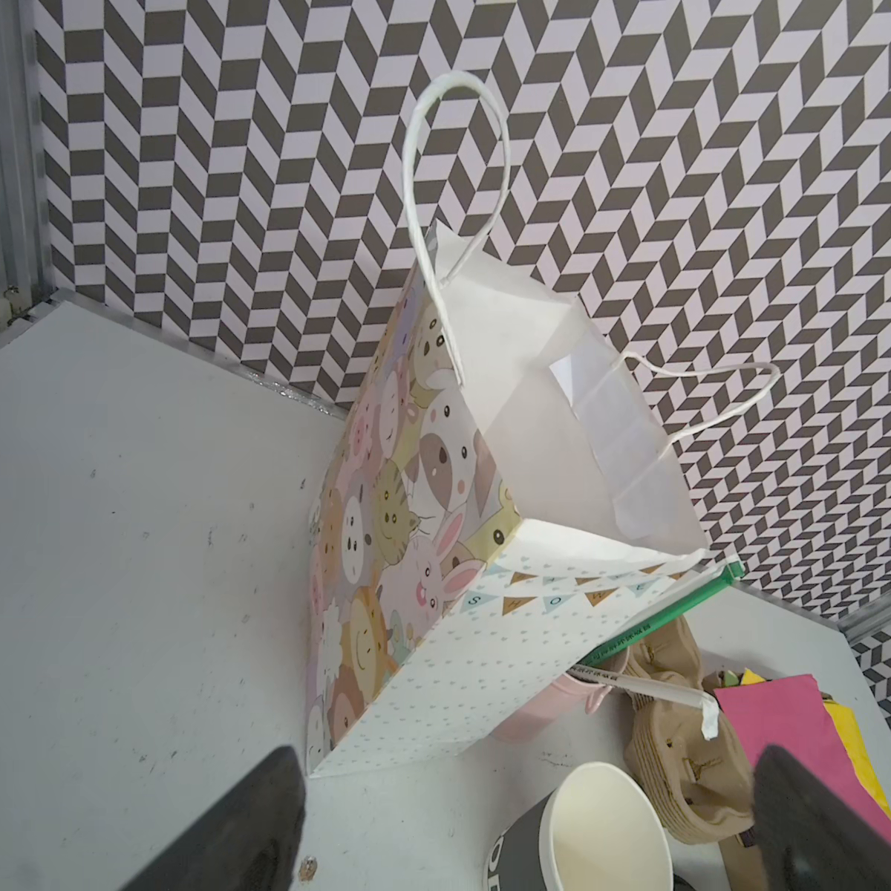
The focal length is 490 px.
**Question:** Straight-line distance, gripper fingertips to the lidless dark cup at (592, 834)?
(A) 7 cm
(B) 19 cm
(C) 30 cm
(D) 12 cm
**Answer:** C

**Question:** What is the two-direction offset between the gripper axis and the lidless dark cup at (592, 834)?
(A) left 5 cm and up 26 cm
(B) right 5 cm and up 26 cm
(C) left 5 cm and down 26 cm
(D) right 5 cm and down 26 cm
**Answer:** D

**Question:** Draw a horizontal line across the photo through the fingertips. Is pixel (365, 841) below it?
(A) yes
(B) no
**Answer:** A

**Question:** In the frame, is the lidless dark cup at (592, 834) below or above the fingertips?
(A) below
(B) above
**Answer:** A

